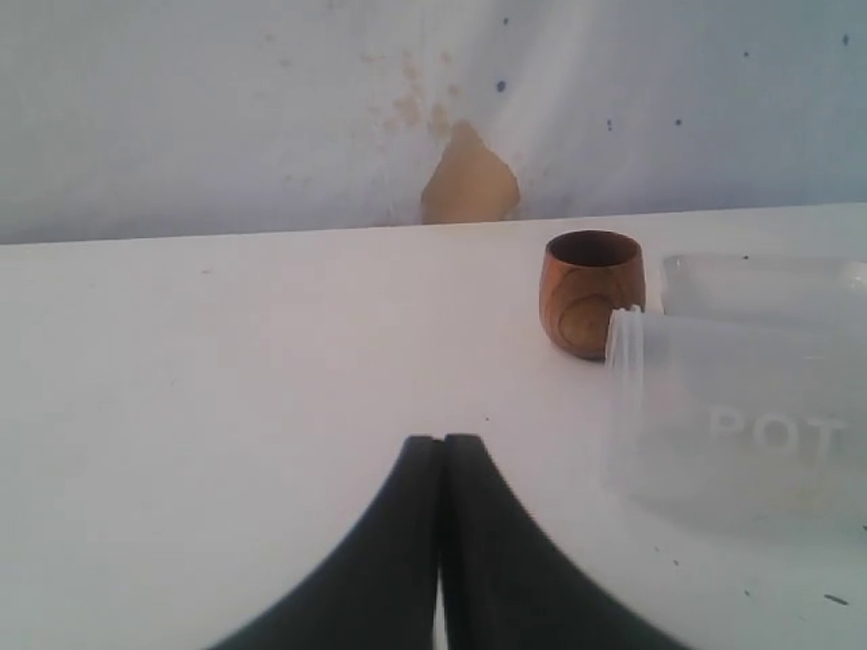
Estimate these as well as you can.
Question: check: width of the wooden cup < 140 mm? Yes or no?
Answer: yes

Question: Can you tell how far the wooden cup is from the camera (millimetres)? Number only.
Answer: 425

